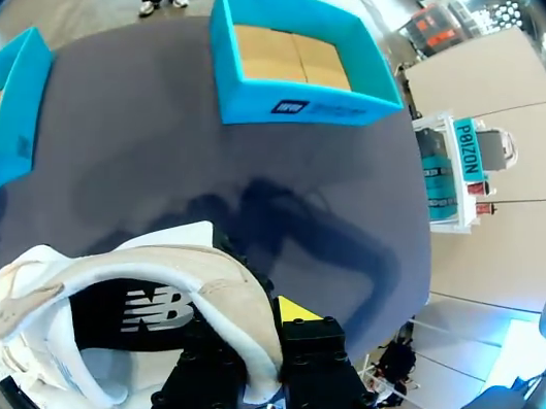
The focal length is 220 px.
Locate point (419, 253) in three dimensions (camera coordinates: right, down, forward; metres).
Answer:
(0.505, 0.160, 0.608)

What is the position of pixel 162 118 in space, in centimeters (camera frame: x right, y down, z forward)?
(-19.5, -15.7, 33.2)

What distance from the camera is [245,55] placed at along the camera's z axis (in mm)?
394

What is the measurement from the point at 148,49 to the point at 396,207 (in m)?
0.743

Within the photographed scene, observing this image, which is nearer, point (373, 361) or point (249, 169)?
point (249, 169)

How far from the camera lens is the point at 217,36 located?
12.29 inches

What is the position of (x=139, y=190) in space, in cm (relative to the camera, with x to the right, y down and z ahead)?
(-22.0, -2.7, 31.2)

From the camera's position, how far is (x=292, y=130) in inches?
17.00

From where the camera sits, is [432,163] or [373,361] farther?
[373,361]

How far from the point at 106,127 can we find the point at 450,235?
2.216 meters

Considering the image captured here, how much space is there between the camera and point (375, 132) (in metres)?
0.539

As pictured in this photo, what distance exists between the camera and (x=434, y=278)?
1.521 m

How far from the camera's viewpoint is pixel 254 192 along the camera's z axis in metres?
0.392

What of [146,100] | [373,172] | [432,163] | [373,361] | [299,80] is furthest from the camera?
[373,361]

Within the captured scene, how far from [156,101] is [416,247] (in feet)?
2.665

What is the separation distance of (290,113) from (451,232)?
4.567ft

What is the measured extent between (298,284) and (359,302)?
0.202 m

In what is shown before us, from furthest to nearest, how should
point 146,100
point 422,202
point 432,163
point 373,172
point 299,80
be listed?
point 432,163 > point 422,202 > point 373,172 > point 299,80 > point 146,100

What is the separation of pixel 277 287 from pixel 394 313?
44.9cm

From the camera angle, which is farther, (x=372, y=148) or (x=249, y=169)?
(x=372, y=148)

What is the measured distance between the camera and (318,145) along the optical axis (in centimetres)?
45.4

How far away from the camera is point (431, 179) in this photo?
1.253 meters

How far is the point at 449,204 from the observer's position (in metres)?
1.228
